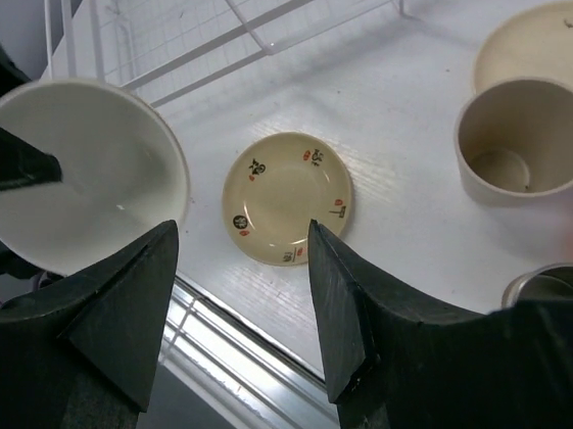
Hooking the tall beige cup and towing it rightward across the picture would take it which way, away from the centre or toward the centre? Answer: Away from the centre.
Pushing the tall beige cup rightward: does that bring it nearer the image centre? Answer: No.
